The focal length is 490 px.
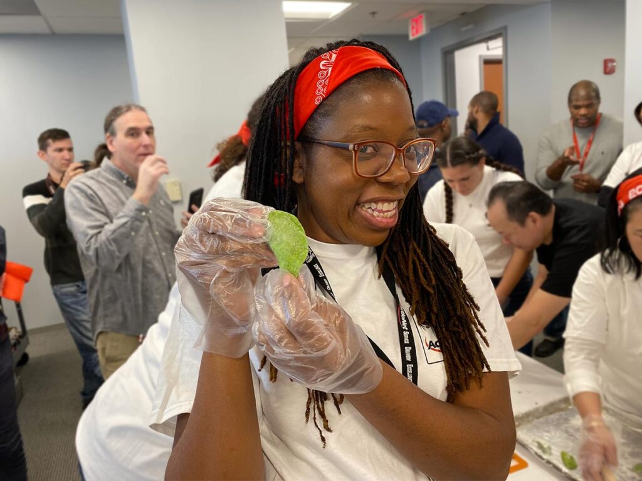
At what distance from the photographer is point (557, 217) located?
6.84 feet

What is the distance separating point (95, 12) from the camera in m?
3.56

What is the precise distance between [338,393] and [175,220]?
270 cm

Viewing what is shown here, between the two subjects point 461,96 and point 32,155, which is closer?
point 32,155

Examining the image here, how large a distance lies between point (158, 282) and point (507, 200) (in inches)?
60.2

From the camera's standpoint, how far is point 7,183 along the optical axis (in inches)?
156

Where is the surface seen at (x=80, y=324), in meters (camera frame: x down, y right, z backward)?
(0.50, -1.42, -2.92)

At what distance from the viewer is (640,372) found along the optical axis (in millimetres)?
1436

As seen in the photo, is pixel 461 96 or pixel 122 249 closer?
pixel 122 249

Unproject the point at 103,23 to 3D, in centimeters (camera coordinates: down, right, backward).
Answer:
(-172, -172, -392)

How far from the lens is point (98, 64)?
4.37 meters

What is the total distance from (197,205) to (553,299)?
1.70 m

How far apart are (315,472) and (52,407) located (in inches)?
121

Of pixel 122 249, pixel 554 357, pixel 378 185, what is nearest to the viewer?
pixel 378 185

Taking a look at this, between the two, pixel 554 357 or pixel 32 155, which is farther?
pixel 32 155

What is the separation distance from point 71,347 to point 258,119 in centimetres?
398

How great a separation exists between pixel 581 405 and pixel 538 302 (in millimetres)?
584

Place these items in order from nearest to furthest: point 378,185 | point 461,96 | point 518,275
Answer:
1. point 378,185
2. point 518,275
3. point 461,96

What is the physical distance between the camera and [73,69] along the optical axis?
427 cm

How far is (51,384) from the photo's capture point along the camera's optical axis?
351 cm

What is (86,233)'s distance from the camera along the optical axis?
6.37 ft

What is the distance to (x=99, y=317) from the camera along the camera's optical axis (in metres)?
2.11

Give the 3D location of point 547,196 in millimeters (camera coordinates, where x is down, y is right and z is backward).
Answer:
(-185, 944, -2062)
